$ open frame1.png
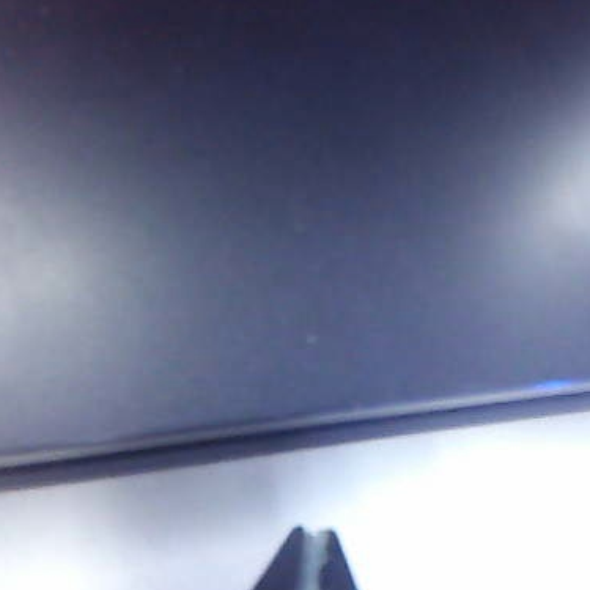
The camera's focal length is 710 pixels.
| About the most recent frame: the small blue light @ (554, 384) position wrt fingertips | 35 mm right, 9 mm up and 21 mm forward. |
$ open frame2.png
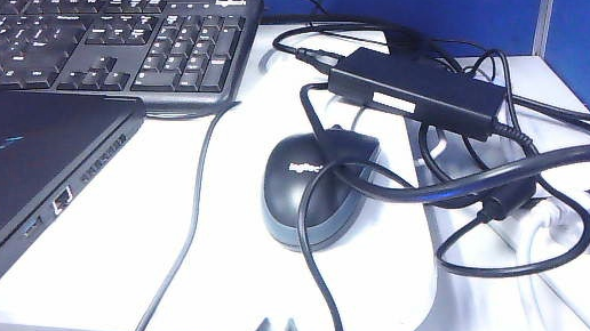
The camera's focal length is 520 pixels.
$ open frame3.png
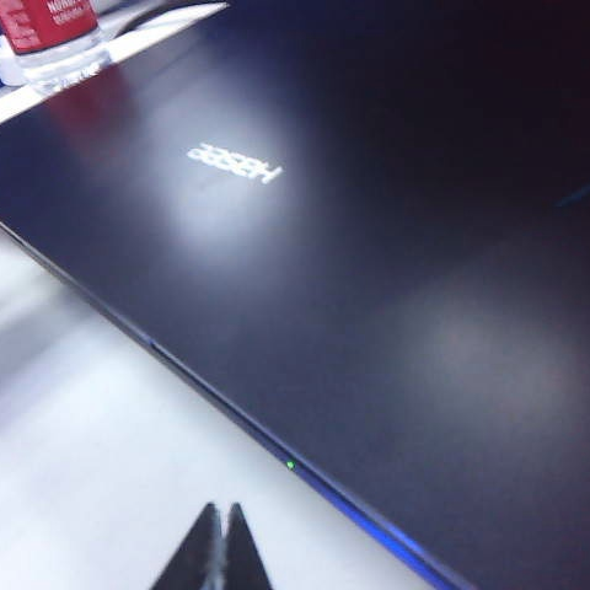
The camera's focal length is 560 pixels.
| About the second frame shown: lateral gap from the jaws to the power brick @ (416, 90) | 71 mm right. |
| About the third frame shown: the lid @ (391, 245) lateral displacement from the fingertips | 42 mm right. |
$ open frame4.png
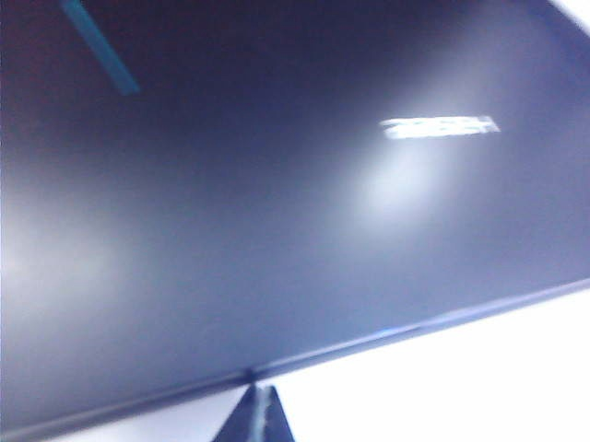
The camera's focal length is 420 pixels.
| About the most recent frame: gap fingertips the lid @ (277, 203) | 58 mm. |
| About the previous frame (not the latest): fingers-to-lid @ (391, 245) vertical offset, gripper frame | 8 mm up. |
